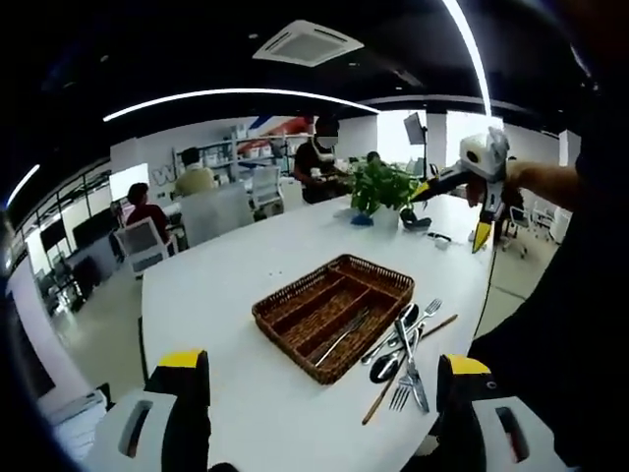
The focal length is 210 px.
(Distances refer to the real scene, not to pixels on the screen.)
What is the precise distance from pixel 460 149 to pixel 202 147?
5.751 metres

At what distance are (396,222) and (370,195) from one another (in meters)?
0.204

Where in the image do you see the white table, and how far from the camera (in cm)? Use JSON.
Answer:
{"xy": [225, 284], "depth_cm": 64.0}

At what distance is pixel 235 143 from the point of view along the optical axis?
436.7cm

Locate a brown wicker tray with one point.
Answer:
(295, 301)

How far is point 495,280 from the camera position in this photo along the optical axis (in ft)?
5.401

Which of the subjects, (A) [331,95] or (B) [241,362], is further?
(A) [331,95]

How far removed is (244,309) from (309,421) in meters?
0.357

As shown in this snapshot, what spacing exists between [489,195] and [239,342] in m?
0.581

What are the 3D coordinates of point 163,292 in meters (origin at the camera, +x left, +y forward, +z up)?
(0.617, 0.601, -0.140)

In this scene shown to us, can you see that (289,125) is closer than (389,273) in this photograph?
No

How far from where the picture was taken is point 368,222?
1.043 meters

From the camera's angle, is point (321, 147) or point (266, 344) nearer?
point (266, 344)

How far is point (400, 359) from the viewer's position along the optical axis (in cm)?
36.4

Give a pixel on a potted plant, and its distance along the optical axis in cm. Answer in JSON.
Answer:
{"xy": [380, 187], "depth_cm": 83.9}

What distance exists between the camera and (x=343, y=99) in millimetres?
4163

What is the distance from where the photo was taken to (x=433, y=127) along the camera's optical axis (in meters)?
4.122

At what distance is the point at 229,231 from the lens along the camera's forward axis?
1.196 meters

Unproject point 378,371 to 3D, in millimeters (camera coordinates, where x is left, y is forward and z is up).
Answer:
(-100, 342, -220)

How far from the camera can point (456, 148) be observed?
391.6cm

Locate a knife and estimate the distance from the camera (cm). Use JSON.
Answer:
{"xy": [414, 374], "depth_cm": 32.3}
